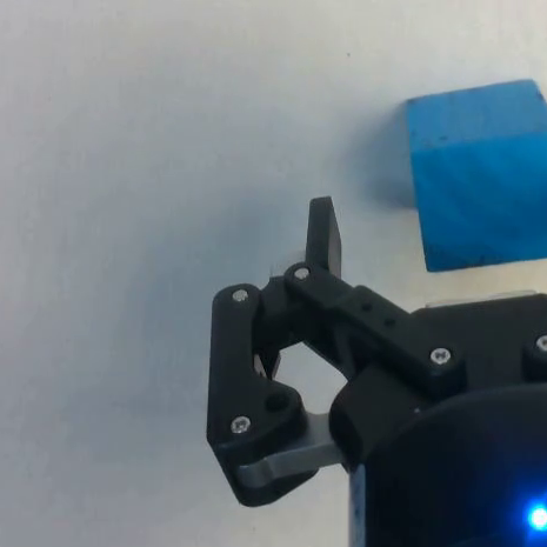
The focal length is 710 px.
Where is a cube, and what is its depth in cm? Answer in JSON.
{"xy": [484, 175], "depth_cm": 23.8}
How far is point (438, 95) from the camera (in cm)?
27.4
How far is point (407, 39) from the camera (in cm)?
26.5
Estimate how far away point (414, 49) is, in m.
0.27
